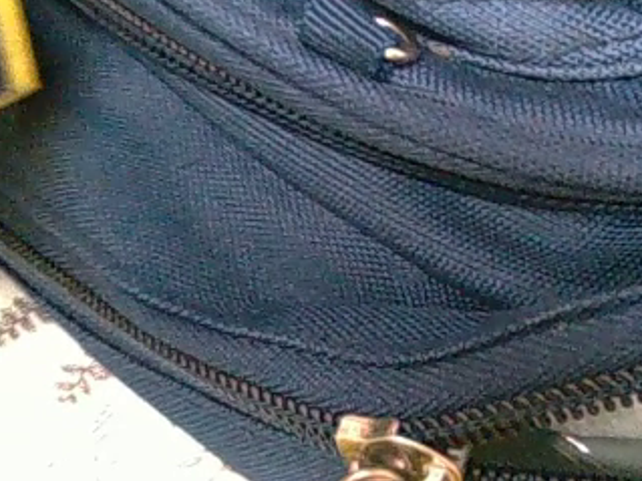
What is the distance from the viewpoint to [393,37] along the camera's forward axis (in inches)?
3.83

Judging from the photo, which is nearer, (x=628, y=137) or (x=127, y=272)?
(x=628, y=137)

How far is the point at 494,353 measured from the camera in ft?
0.318

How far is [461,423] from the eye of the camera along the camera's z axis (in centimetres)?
9.8

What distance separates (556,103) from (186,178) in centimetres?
5.3

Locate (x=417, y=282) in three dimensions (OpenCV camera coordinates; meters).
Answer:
(0.013, 0.006, 0.105)

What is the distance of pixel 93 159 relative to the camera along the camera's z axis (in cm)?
11.9

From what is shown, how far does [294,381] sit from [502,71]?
5.0 cm

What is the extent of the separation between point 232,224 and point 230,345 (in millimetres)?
18

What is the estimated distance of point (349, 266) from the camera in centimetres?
10.8

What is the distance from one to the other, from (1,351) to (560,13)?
122 mm

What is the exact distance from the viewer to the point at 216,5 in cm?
10.1

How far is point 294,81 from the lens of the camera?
3.97 inches

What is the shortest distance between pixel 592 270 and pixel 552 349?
1.1 cm

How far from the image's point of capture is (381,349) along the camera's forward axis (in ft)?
0.343

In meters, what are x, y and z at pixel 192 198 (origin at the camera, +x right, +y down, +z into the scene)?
(-0.019, -0.006, 0.115)

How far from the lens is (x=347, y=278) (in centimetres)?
10.9

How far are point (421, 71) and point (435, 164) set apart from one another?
1.2 cm

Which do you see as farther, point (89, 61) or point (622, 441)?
point (89, 61)

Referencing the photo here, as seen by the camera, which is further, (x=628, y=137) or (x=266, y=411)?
(x=266, y=411)

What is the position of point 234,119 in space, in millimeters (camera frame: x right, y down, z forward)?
(-12, -17, 109)
